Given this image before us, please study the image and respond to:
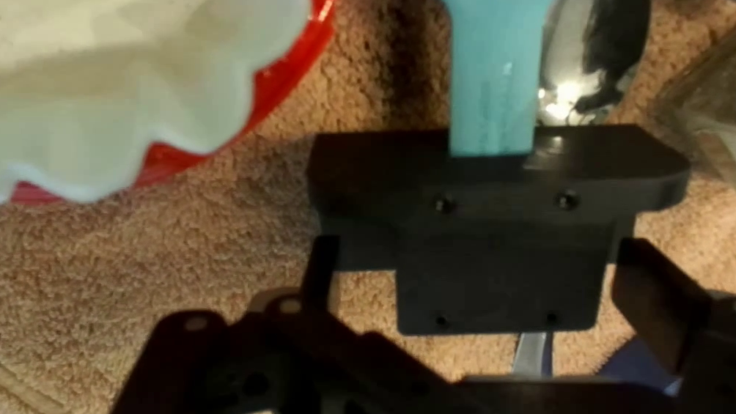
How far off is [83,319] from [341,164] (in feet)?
0.366

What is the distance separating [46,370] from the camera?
7.45 inches

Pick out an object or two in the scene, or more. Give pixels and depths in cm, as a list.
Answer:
- black block (499, 293): 14.1 cm
- blue ladle (493, 75): 13.4 cm

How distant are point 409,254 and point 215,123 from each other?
6.6cm

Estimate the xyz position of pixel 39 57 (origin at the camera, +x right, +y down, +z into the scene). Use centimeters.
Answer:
(-7.8, -3.6, 12.9)

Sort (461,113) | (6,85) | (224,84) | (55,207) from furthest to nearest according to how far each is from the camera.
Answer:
1. (55,207)
2. (461,113)
3. (6,85)
4. (224,84)

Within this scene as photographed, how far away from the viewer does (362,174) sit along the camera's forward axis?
0.450ft

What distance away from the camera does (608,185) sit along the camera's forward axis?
0.127m

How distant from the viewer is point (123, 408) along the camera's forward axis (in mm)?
87

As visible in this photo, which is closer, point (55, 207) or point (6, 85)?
point (6, 85)

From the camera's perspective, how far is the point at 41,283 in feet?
0.586

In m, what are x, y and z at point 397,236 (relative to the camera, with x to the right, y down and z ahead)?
(0.008, 0.007, 0.137)

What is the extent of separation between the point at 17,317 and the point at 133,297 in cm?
3.8

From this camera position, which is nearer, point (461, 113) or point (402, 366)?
point (402, 366)

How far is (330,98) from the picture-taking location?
166 millimetres

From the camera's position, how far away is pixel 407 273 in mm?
140

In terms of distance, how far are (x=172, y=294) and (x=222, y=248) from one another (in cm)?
2.4

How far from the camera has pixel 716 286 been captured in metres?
0.208
